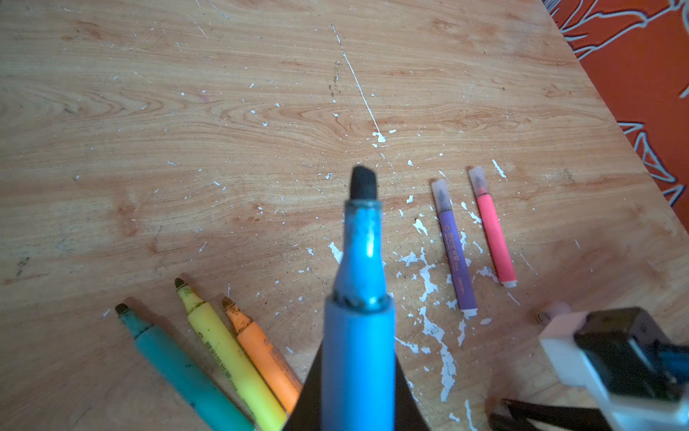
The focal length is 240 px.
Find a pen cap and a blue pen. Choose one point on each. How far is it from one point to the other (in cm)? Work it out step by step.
Pen cap: at (479, 184), depth ≈ 29.3 cm
Blue pen: at (156, 344), depth ≈ 15.5 cm
Offset in the image plane ≈ 30.2 cm
Depth offset = 29.3 - 15.5 = 13.8 cm
Distance = sqrt(offset in the image plane^2 + depth offset^2) = sqrt(30.2^2 + 13.8^2) = 33.2 cm
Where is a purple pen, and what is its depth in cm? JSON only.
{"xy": [441, 195], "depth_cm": 26.8}
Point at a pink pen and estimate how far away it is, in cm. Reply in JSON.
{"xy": [491, 223], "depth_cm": 27.7}
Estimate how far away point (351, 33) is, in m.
0.333
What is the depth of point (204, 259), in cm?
19.0
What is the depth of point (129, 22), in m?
0.240
